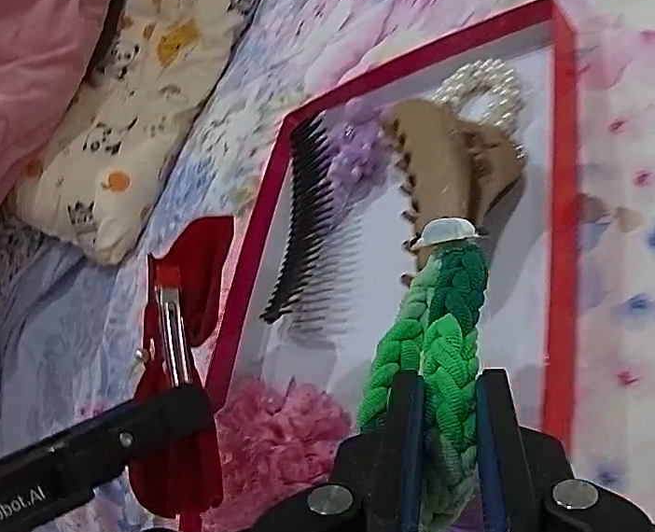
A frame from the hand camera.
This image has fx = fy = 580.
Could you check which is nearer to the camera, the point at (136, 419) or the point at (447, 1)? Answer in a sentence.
Of the point at (136, 419) and the point at (447, 1), the one in front from the camera's view is the point at (136, 419).
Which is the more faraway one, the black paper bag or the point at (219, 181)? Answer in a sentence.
I don't see the black paper bag anywhere in the frame.
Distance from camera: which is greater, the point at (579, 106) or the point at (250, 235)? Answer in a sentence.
Between the point at (250, 235) and the point at (579, 106), the one that lies farther from the camera is the point at (250, 235).
